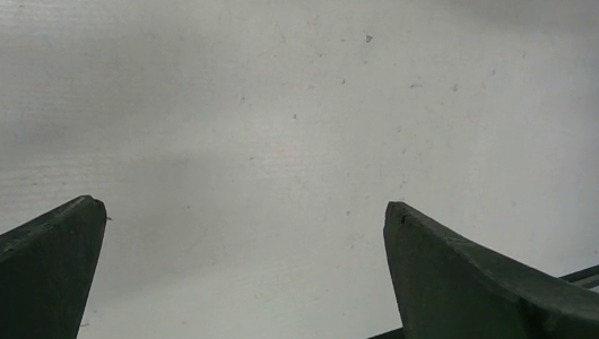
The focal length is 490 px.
Relative to the camera, the spot at pixel [332, 10] sits at a depth of 11.2 in.
Between the spot at pixel [259, 98] and the spot at pixel [518, 174], the one that comes first in depth is the spot at pixel [259, 98].
The actual distance between the spot at pixel [259, 98] and the spot at pixel [164, 201] is close to 3.0 in.
